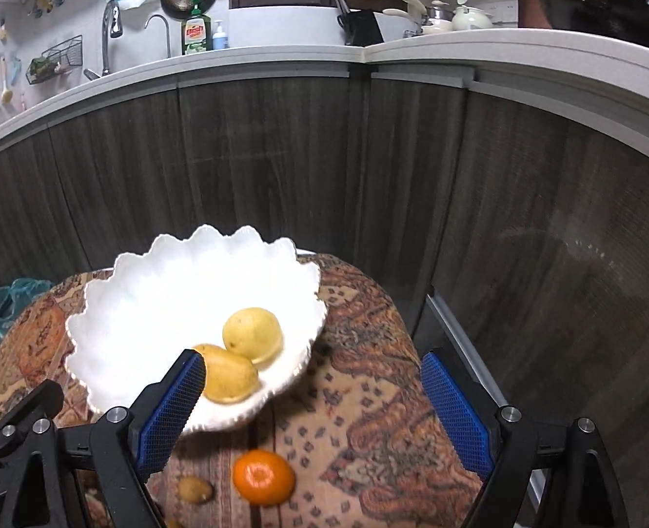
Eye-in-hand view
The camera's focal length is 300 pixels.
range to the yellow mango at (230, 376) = 24 cm.
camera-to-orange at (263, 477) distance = 17 cm.
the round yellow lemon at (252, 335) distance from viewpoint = 26 cm.
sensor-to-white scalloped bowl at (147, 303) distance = 34 cm.
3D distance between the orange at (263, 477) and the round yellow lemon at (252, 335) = 13 cm.
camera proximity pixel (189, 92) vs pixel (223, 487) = Pixel (223, 487).
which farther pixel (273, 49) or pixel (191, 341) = Pixel (273, 49).
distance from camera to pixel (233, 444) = 22 cm.
